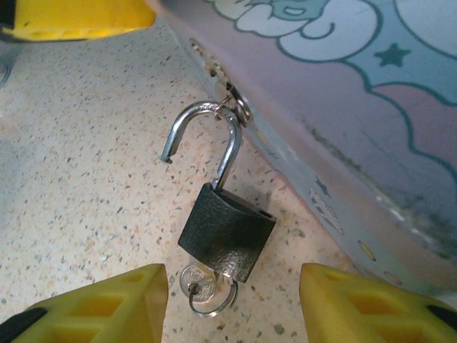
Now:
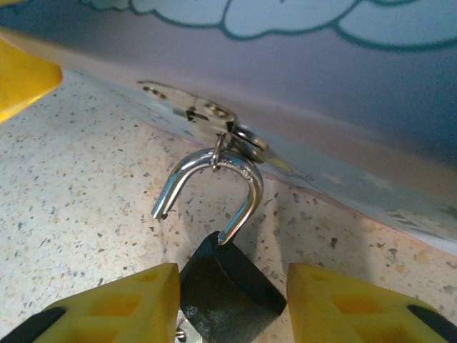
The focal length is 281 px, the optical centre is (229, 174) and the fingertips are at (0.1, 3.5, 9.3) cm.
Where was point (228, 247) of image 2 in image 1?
[221, 190]
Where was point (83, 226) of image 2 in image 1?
[119, 167]
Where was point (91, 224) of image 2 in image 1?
[125, 167]
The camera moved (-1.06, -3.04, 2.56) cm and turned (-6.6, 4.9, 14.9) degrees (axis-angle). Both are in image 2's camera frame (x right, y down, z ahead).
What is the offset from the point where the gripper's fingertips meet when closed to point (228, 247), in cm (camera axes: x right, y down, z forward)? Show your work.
Same point in image 1: (221, 190)
Lens distortion: small
With the camera's turn undone = (221, 190) rotated by (6.6, -4.9, -14.9) degrees = (197, 163)
Parallax in y = 163 − 247 = -84 px
Pixels from centre = 163 − 174 = -11 px
Depth = (focal length × move down − pixels from centre × move ahead) / parallax = (281 × (-3.04) − (-11) × 2.56) / (-84) = (-854.24 − (-28.16)) / (-84) = -826.08 / (-84) = 9.8 cm
Right of the camera = (x − centre x) × depth / focal length = (228 − 229) × 9.8 / 281 = 0.0 cm
Down from the camera = (y − centre y) × depth / focal length = (247 − 174) × 9.8 / 281 = 2.5 cm
Offset = (right, down, depth) − fingertips = (0.0, 2.5, 9.8) − (0.1, 3.5, 9.3) = (-0.1, -1.0, 0.5) cm
Would closing now pinch that exact spot? maybe
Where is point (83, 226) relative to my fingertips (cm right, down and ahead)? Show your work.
Same point in image 1: (119, 167)
Lens distortion: small
With the camera's turn undone = (119, 167) rotated by (6.6, -4.9, -14.9) degrees = (88, 167)
Parallax in y = 167 − 226 = -59 px
Pixels from centre = 167 − 174 = -7 px
Depth = (focal length × move down − pixels from centre × move ahead) / parallax = (281 × (-3.04) − (-7) × 2.56) / (-59) = (-854.24 − (-17.92)) / (-59) = -836.32 / (-59) = 14.2 cm
Right of the camera = (x − centre x) × depth / focal length = (83 − 229) × 14.2 / 281 = -7.4 cm
Down from the camera = (y − centre y) × depth / focal length = (226 − 174) × 14.2 / 281 = 2.6 cm
Offset = (right, down, depth) − fingertips = (-7.4, 2.6, 14.2) − (0.1, 3.5, 9.3) = (-7.5, -0.9, 4.9) cm
Would closing now pinch that exact spot? no
